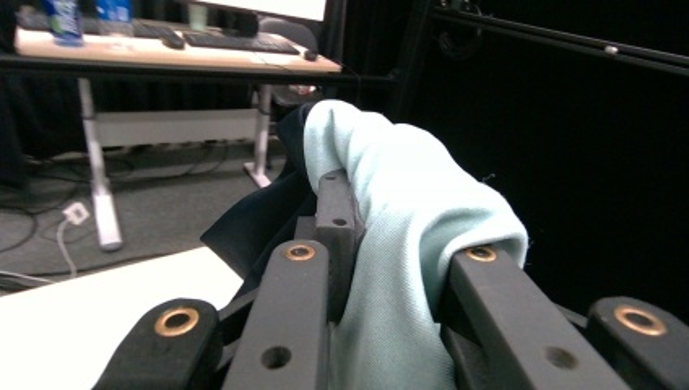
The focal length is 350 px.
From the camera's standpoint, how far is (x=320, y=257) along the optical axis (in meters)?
0.073

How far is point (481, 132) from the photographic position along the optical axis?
3.984ft

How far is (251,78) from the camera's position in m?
1.094

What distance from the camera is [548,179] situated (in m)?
1.066

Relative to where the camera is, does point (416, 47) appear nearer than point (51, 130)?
Yes

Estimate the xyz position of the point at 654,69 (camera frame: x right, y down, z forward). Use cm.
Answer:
(72.6, -29.6, 82.1)

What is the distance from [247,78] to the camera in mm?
1087

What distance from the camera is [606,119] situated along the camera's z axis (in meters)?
0.919

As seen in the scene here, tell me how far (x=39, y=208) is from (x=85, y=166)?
0.384m

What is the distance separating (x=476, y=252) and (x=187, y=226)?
163.8cm

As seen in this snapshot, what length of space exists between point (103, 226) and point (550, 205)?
161.9 centimetres

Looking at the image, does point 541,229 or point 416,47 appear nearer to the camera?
point 541,229

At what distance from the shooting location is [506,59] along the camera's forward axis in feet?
3.613

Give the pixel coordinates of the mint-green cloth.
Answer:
(407, 171)

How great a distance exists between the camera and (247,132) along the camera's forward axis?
5.968ft

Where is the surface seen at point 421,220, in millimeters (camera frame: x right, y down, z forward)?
(17, 6, 78)

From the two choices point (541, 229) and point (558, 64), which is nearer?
point (558, 64)

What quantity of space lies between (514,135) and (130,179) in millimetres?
1737
